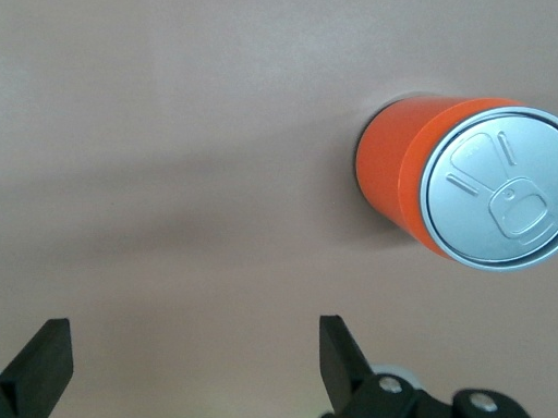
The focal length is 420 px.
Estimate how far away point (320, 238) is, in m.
0.632
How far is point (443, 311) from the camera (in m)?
0.644
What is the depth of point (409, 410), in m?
0.098
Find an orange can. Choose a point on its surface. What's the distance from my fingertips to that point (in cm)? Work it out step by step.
Where the fingertips would meet: at (196, 322), depth ~ 16.4 cm
Orange can: at (469, 173), depth ~ 40.6 cm
Ahead = object depth - fingertip depth = 40.6 - 16.4 = 24.2 cm
Right of the fingertips ~ 24.8 cm
Down from the fingertips ~ -5.6 cm
Distance = sqrt(ahead**2 + right**2 + down**2) = sqrt(24.2**2 + 24.8**2 + (-5.6)**2) = 35.1 cm
